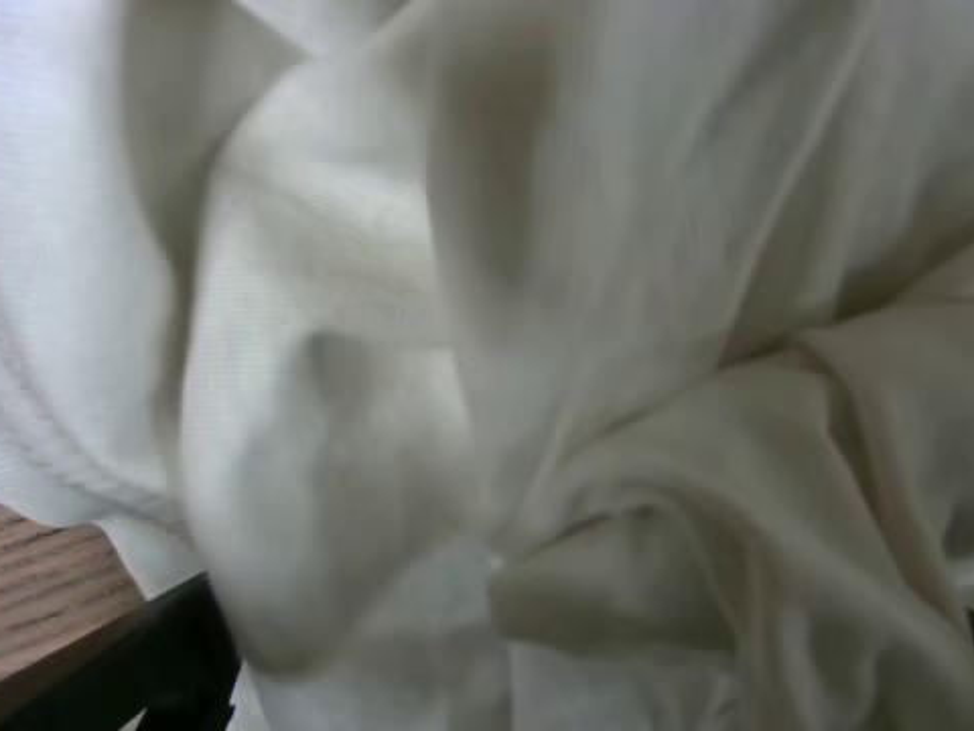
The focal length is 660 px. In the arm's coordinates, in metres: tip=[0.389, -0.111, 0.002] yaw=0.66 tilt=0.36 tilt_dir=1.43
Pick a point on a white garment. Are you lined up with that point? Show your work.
White garment: pixel (603, 459)
Where the gripper would land: (550, 600)
Offset right in the picture ≈ 0.006 m
Offset up in the picture ≈ 0.024 m
Picture right, in the arm's axes = (cos(yaw), sin(yaw)) = (cos(0.66), sin(0.66)) = (0.790, 0.613)
Picture up, in the arm's axes = (-sin(yaw), cos(yaw)) = (-0.613, 0.790)
Move = offset right * picture right + offset up * picture up = 0.006 * (0.790, 0.613) + 0.024 * (-0.613, 0.790) = (-0.010, 0.023) m
Target = tip + move = (0.389, -0.111) + (-0.010, 0.023) = (0.379, -0.088) m
Distance to move = sqrt((-0.010)^2 + 0.023^2) = 0.025 m
Lined up (within 0.02 m)? 0.025 >= 0.02, so no
